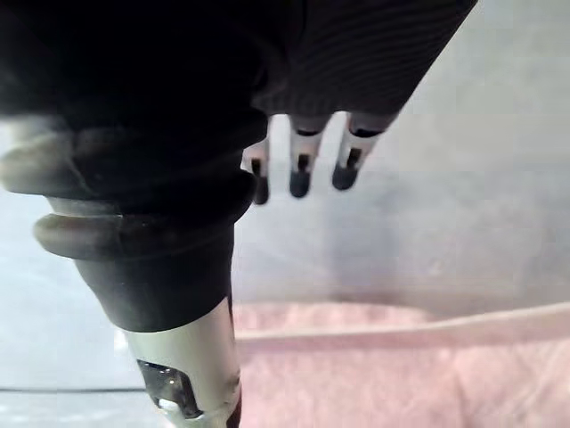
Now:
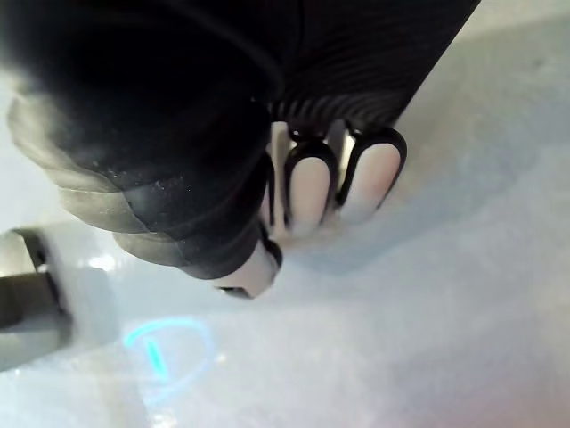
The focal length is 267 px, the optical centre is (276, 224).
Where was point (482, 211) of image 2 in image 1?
[393, 160]
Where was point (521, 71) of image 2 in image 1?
[429, 95]
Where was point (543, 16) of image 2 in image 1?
[449, 69]
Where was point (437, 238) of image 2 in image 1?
[371, 169]
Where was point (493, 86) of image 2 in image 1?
[415, 100]
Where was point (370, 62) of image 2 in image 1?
on the gripper
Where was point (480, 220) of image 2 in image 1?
[392, 164]
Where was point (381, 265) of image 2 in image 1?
hidden
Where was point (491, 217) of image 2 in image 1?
[397, 163]
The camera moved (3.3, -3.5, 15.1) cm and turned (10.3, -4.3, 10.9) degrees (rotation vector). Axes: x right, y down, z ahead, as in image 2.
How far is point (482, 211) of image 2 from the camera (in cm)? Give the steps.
In image 1: (393, 160)
Lens distortion: small
Without the rotation = (393, 160) rotated by (-10.3, 4.3, -10.9) degrees = (403, 185)
Parallax in x = 403 - 482 = -79 px
Pixels from centre = 403 - 276 = 127 px
Depth = (focal length * move right - pixels from centre * move ahead) / parallax = (267 * 3.3 - 127 * 15.1) / (-79) = (881.1 - 1917.7) / (-79) = -1036.6 / (-79) = 13.1 cm
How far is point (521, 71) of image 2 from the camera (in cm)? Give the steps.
In image 1: (429, 95)
Lens distortion: small
Without the rotation = (429, 95) rotated by (-10.3, 4.3, -10.9) degrees = (421, 119)
Parallax in x = 421 - 521 = -100 px
Pixels from centre = 421 - 276 = 145 px
Depth = (focal length * move right - pixels from centre * move ahead) / parallax = (267 * 3.3 - 145 * 15.1) / (-100) = (881.1 - 2189.5) / (-100) = -1308.4 / (-100) = 13.1 cm
